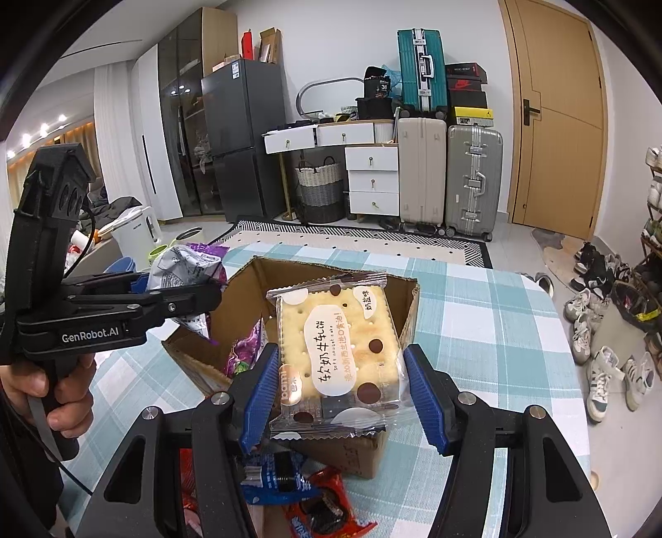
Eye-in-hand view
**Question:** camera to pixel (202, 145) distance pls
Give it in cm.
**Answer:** Around 242.4 cm.

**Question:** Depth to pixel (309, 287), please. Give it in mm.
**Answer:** Somewhere near 140 mm.

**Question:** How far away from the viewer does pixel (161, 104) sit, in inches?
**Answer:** Its depth is about 83.5 in.

